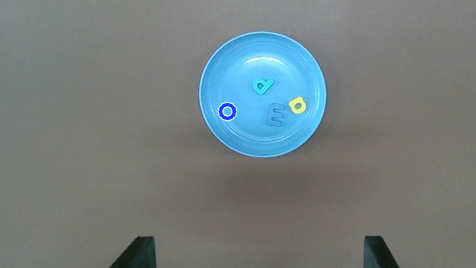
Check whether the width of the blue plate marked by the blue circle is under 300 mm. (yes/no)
yes
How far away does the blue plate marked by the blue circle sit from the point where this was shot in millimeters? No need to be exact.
573 mm
